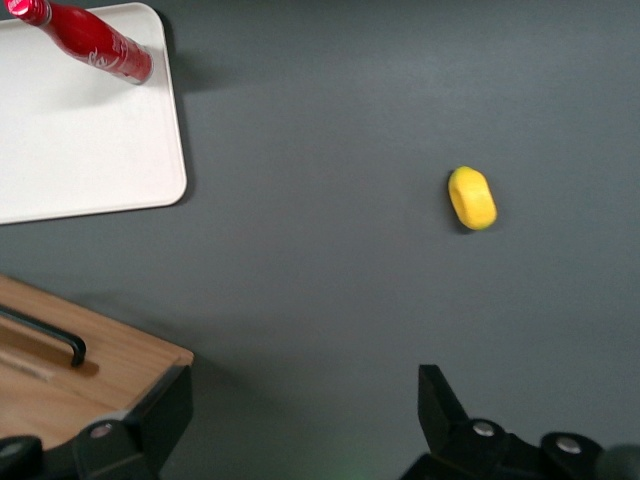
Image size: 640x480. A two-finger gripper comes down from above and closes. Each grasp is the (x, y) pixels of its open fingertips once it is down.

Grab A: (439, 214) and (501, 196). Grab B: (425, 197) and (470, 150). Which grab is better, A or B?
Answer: A

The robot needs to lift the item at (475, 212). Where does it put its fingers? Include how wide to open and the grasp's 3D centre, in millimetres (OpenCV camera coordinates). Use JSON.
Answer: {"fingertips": [[437, 210], [497, 182]], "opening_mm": 88, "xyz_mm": [194, -60, 524]}

